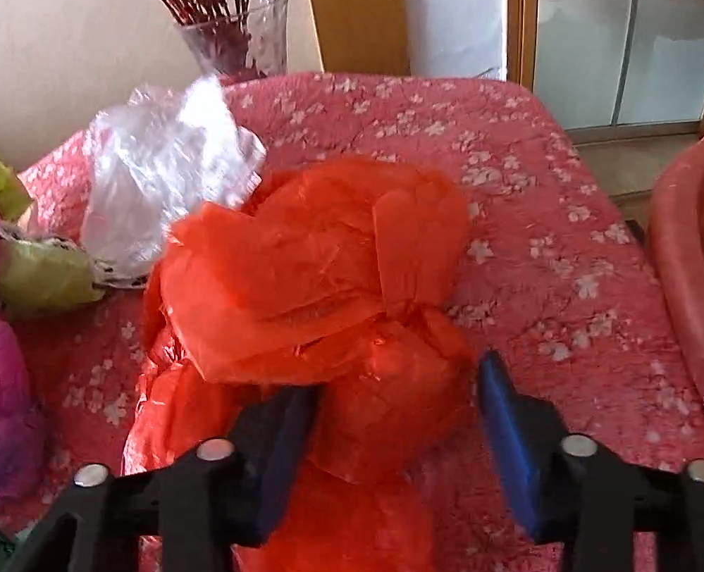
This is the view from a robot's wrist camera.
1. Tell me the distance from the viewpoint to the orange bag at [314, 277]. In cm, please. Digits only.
11.6
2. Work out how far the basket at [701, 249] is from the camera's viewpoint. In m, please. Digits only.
0.132
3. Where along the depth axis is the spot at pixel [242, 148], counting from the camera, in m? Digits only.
0.151
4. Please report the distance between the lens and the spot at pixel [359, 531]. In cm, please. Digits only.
9.7
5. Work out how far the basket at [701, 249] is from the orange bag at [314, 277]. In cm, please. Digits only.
14.9
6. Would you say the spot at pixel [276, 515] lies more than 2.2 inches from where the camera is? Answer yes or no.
yes
